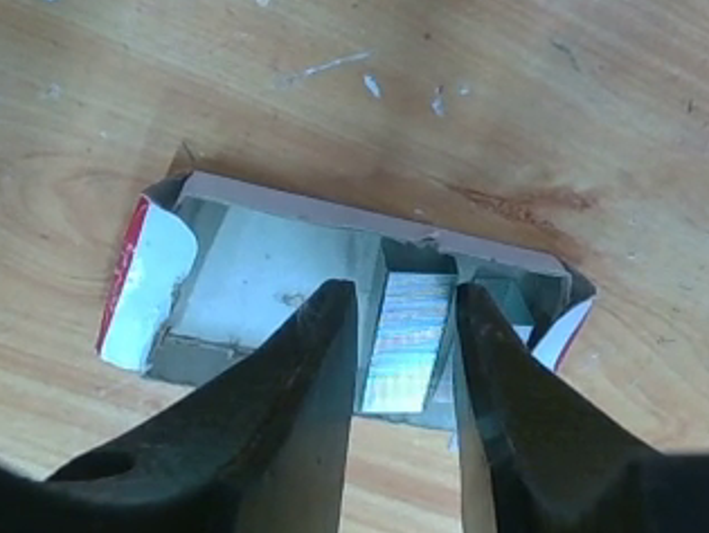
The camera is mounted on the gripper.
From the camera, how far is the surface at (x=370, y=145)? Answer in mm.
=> 142 mm.
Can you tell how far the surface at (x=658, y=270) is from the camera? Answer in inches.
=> 6.2 in.
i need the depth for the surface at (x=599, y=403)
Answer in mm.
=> 180 mm.
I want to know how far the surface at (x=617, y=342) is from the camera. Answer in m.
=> 0.170 m.
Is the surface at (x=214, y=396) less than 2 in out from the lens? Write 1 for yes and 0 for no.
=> 0
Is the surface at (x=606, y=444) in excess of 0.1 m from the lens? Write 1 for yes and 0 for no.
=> 0
